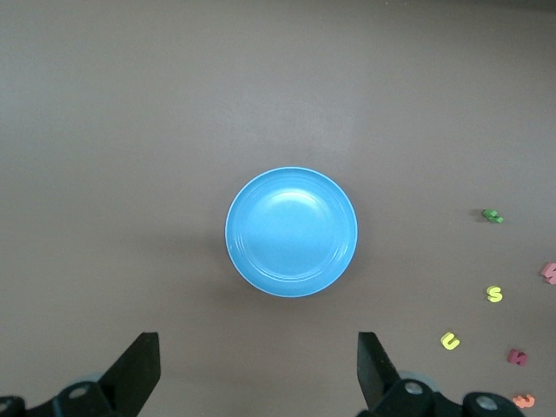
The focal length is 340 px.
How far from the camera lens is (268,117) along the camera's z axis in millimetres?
507

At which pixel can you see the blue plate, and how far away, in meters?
(291,232), 0.520 meters

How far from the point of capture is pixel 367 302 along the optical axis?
53.9cm

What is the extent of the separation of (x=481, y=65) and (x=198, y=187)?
46.6cm

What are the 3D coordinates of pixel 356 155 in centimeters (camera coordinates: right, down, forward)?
(11.6, -8.6, 51.5)

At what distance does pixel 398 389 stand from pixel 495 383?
598 mm

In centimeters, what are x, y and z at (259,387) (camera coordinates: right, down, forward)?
(-3.5, 28.9, 55.1)

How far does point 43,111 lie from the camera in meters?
0.503

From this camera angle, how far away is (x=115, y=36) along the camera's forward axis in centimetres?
49.2

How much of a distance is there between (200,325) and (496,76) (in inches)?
23.55

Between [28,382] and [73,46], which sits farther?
[28,382]

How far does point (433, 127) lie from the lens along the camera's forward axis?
0.511 m

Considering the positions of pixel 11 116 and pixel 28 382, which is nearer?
pixel 11 116

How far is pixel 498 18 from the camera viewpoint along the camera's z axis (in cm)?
49.5

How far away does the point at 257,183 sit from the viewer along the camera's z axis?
50.3cm

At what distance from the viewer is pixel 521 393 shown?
0.556 meters

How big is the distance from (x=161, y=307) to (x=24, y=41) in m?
0.447
